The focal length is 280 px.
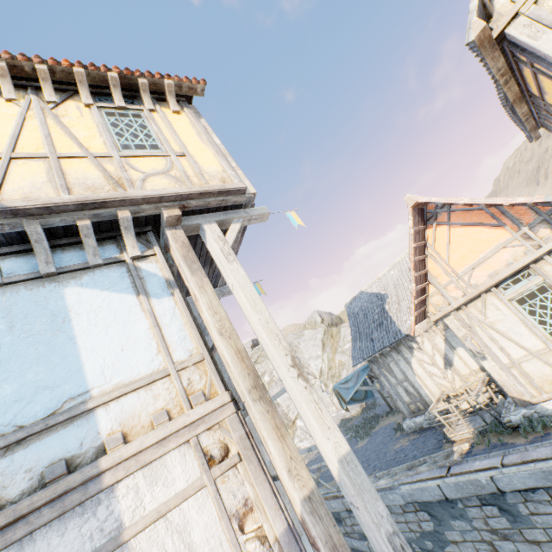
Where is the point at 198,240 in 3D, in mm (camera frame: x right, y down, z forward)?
(-1500, -696, 5363)

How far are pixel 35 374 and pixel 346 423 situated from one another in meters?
23.0

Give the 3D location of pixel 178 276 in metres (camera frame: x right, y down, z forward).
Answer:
(-2.11, 0.01, 6.00)

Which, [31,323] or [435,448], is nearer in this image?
[31,323]

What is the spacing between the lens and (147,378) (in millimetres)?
3174

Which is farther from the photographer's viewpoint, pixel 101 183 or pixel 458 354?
pixel 458 354

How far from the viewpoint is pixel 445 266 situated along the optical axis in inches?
316

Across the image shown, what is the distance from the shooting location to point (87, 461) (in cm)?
262

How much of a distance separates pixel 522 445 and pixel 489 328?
2.81 metres

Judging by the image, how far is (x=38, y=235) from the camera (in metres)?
3.37

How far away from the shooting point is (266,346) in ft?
12.6

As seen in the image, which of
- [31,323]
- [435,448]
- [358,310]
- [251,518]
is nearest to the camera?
[251,518]

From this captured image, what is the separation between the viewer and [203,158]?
16.7 ft

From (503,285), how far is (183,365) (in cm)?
816

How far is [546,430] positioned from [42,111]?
478 inches

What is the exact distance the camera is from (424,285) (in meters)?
8.22

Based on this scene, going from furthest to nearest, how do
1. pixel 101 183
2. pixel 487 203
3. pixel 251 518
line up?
1. pixel 487 203
2. pixel 101 183
3. pixel 251 518

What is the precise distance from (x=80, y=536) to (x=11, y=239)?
3340 mm

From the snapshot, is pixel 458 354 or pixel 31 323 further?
pixel 458 354

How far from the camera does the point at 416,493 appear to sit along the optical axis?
7.71 meters

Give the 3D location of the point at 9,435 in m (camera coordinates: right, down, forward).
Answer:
(-2.44, 1.47, 2.53)

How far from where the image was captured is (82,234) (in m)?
3.68

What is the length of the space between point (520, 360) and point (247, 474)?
7932 mm
